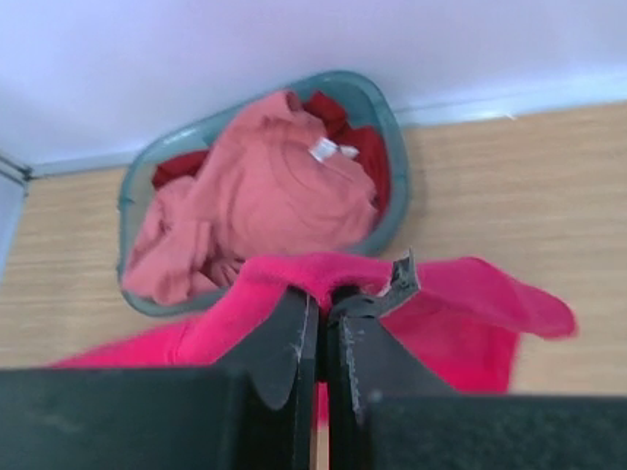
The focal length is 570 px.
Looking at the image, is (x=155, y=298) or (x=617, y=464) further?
(x=155, y=298)

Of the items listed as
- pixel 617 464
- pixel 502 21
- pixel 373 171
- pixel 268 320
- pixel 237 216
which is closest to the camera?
pixel 617 464

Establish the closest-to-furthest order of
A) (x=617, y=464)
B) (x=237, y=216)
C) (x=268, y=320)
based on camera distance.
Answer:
(x=617, y=464)
(x=268, y=320)
(x=237, y=216)

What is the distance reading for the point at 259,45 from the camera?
64.8 cm

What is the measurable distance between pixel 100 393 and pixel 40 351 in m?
0.873

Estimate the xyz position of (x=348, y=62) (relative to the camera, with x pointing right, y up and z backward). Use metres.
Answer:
(0.041, 0.202, -0.660)

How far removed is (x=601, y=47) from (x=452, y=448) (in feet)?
2.213

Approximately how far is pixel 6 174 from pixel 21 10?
1.379 ft

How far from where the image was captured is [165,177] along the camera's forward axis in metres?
0.763

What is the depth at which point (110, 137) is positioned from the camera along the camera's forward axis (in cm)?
87.9

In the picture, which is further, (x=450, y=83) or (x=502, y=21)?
(x=450, y=83)

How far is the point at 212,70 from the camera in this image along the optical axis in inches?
27.56

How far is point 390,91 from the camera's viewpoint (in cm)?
70.1

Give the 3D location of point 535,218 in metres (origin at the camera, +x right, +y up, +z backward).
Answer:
(0.241, 0.018, -0.610)

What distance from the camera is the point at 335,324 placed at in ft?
0.356

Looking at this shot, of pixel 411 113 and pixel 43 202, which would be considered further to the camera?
pixel 43 202

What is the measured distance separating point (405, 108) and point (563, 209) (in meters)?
0.235

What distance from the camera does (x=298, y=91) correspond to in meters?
0.688

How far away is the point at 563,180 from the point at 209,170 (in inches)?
16.41

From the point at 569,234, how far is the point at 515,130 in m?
0.143

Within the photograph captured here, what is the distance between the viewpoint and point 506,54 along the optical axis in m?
0.619

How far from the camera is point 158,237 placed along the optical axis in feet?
2.376

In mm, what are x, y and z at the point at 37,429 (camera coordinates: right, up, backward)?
(-16, -11, -33)
